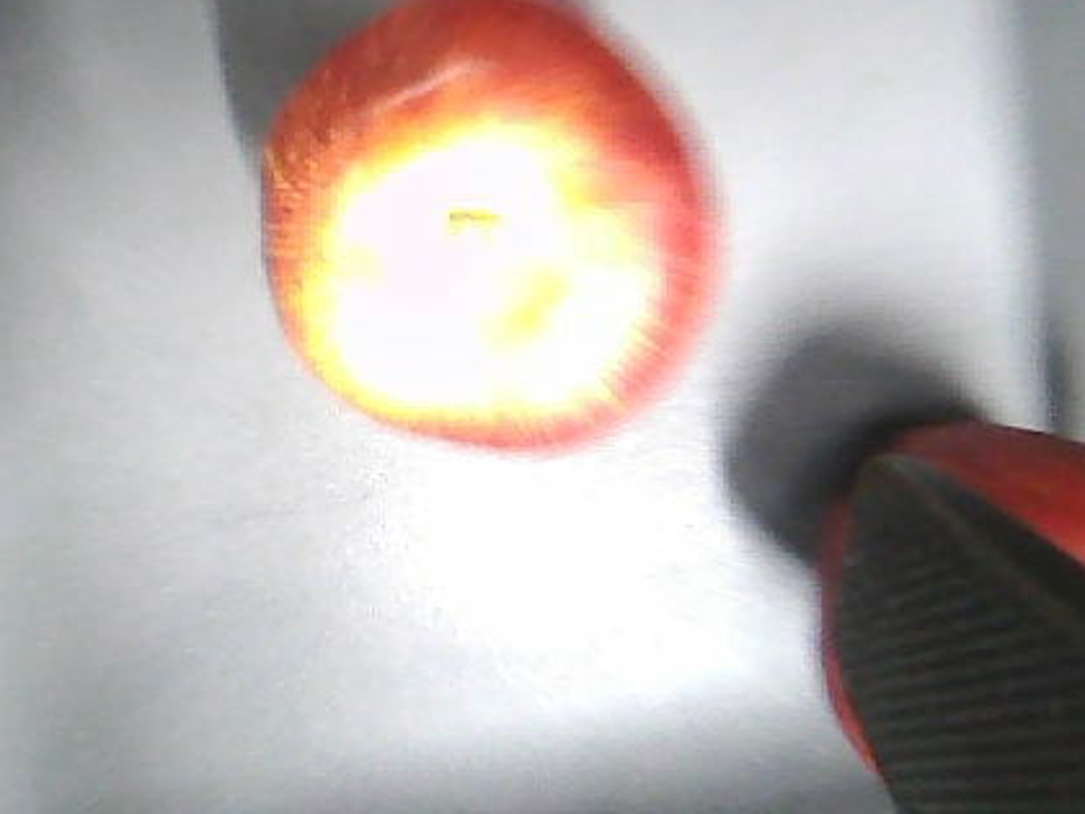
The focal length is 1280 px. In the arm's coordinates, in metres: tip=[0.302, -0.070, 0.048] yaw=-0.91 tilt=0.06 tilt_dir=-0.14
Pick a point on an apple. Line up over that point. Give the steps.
Apple: at (486, 223)
Going straight down, the gripper lands at: (357, 305)
Offset right in the image ≈ 0.018 m
Offset up in the image ≈ 0.013 m
Image right, in the arm's axes = (cos(yaw), sin(yaw)) = (cos(-0.91), sin(-0.91)) = (0.614, -0.790)
Image up, in the arm's axes = (-sin(yaw), cos(yaw)) = (0.790, 0.614)
Move = offset right × image right + offset up × image up = 0.018 × (0.614, -0.790) + 0.013 × (0.790, 0.614) = (0.021, -0.006) m
New position = tip + move = (0.302, -0.070) + (0.021, -0.006) = (0.323, -0.076) m
Distance to move = √(0.021² + (-0.006)²) = 0.022 m
Lined up to begin with (within 0.02 m)? 0.022 ≥ 0.02, so no
